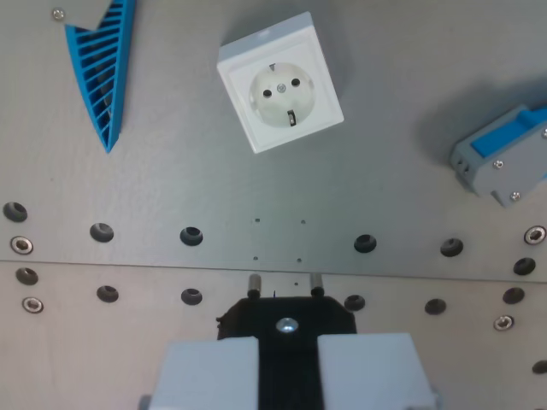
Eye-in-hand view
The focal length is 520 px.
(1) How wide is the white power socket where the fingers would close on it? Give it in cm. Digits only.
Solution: 5.8
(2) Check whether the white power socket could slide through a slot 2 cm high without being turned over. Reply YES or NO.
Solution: NO
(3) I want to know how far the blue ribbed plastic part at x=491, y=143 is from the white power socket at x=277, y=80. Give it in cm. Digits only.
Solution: 15.5
